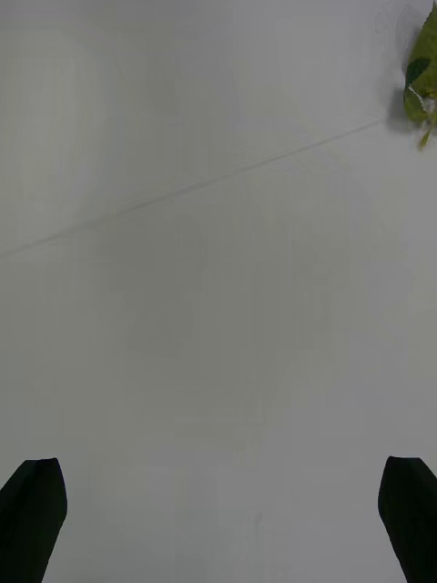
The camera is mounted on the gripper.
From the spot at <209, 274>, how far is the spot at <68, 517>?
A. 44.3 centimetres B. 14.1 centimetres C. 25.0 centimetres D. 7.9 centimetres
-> C
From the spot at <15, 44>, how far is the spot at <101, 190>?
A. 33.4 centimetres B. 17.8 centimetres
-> B
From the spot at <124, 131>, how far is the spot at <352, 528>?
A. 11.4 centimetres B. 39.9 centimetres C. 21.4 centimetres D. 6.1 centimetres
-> B
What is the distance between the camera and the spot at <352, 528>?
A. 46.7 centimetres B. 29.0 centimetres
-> B
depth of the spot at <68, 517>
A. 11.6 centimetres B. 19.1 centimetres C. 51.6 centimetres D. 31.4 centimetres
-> D
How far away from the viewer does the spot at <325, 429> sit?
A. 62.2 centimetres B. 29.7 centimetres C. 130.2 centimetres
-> B
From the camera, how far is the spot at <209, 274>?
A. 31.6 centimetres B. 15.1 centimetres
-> A
